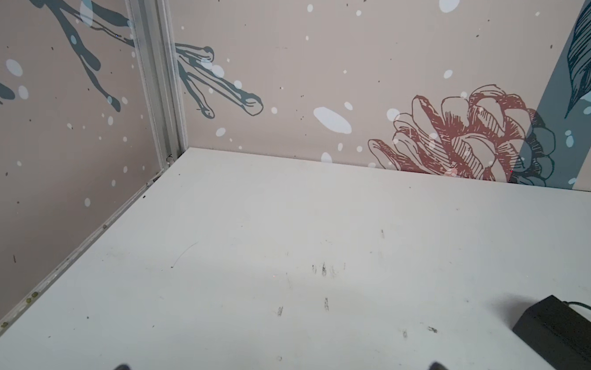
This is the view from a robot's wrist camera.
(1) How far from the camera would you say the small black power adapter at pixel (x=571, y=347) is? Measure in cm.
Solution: 21.0 centimetres
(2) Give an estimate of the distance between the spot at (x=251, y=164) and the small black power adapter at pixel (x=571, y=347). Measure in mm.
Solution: 375 millimetres
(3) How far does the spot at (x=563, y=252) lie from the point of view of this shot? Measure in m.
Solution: 0.325 metres
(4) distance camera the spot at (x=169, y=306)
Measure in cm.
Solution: 23.5 centimetres
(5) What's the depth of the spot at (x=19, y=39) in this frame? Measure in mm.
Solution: 270 millimetres
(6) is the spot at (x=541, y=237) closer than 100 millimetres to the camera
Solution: No
